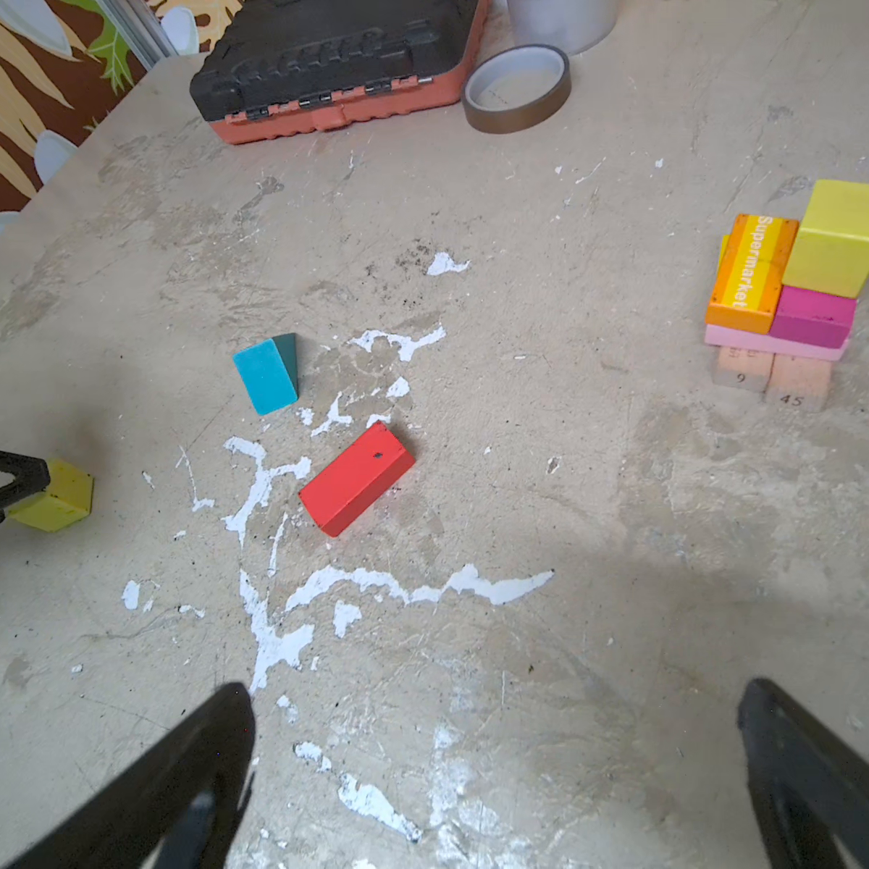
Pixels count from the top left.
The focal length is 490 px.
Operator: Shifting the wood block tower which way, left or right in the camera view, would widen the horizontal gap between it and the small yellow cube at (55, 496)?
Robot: right
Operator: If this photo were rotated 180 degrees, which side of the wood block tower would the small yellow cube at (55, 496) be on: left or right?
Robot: right
